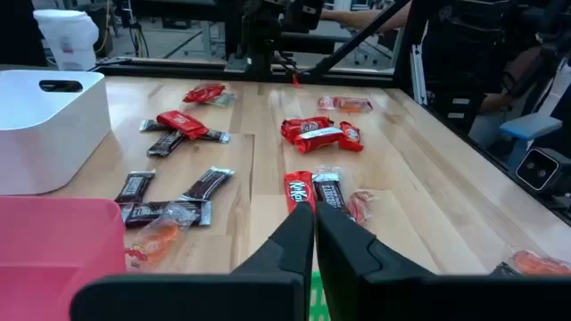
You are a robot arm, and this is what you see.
Tell me if the slatted green plastic basket seen at (318,303) is on the right or left side of the gripper as shown in the photo.
A) left B) right
-> B) right
In the image, should the red candy bar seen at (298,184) move up or down to reach the slatted green plastic basket seen at (318,303)?
A) down B) up
-> A) down
If the red candy bar stays put, does the slatted green plastic basket seen at (318,303) need a nudge closer to the camera or farther from the camera to meet it?
A) farther B) closer
-> A) farther
